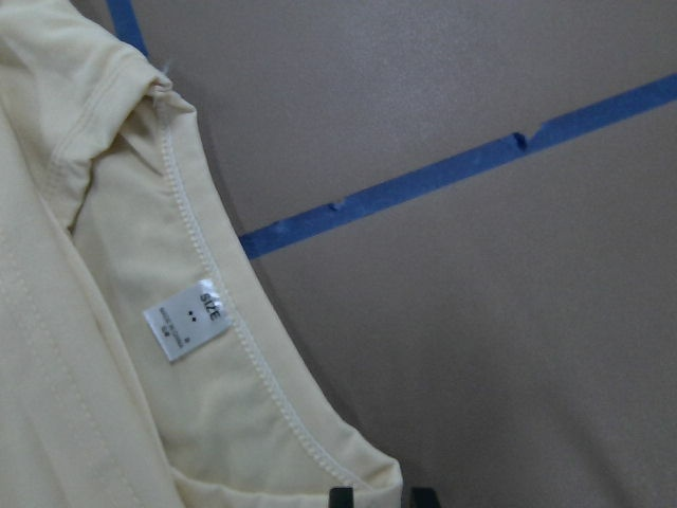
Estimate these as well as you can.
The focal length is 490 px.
how far between the shirt at 62,370 and the label at 189,316
(Unit: cm) A rough figure will do.
4

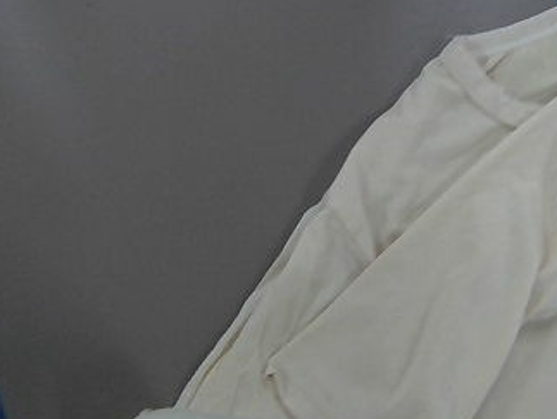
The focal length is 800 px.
how far between the point at 304,237 and the point at 111,262
(Unit: cm) A rough figure will do.
11

